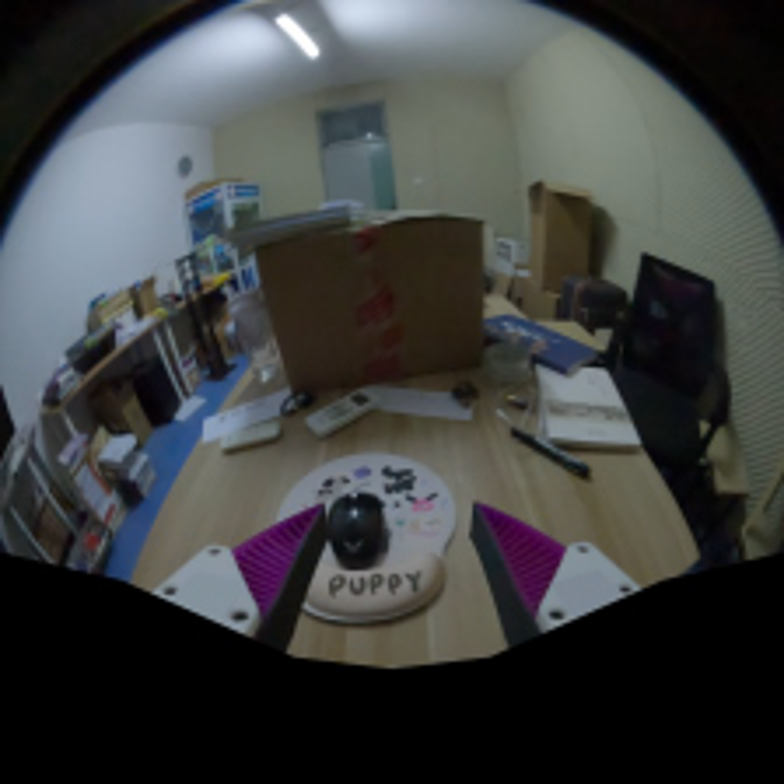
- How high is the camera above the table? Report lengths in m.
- approximately 0.327 meters
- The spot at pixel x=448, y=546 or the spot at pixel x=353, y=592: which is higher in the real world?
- the spot at pixel x=353, y=592
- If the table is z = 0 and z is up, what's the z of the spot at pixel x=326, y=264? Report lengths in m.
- approximately 0.255 meters
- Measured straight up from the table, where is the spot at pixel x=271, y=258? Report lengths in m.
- approximately 0.287 meters
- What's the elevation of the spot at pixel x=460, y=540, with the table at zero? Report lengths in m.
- approximately 0.000 meters
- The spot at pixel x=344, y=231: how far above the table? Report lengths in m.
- approximately 0.309 meters
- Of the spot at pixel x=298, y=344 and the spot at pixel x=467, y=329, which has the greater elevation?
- the spot at pixel x=298, y=344
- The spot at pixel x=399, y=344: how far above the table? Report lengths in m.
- approximately 0.080 meters
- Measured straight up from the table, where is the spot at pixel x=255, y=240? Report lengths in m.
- approximately 0.328 meters
